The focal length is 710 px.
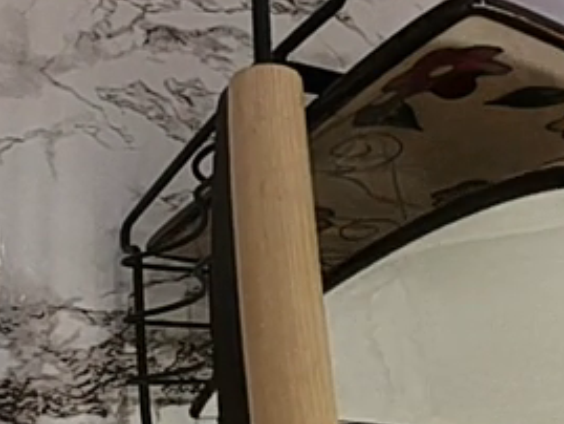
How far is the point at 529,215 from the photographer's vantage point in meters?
0.186

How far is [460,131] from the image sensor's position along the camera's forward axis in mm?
238

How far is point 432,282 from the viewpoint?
211 mm

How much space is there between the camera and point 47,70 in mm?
349

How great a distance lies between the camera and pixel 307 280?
0.152 m

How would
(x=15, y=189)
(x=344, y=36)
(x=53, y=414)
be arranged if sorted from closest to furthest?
1. (x=53, y=414)
2. (x=15, y=189)
3. (x=344, y=36)

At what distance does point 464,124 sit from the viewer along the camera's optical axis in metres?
0.234

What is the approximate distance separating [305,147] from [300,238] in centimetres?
2.3

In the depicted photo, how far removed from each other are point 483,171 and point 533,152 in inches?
0.86

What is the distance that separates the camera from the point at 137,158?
0.365 m

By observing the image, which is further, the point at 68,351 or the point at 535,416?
the point at 68,351

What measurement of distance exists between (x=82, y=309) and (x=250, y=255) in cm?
19.6

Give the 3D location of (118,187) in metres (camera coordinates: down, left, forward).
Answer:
(-0.012, 0.083, 0.353)

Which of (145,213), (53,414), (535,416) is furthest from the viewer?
(145,213)

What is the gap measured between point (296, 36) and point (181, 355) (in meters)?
0.186

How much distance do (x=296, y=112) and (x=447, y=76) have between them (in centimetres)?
5.8

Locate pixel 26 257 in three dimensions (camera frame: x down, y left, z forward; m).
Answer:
(0.021, 0.120, 0.317)

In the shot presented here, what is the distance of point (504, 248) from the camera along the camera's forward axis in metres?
0.198

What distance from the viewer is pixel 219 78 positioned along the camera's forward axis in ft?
1.335

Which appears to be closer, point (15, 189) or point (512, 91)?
point (512, 91)

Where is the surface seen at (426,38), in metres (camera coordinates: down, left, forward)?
(-0.044, -0.036, 0.174)

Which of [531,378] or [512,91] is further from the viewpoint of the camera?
[531,378]

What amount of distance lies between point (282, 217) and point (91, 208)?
0.691ft
